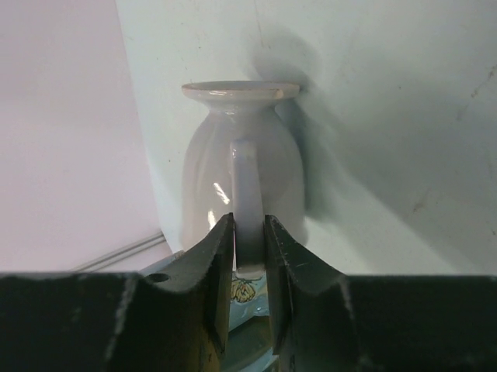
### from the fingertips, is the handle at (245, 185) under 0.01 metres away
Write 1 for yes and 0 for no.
0

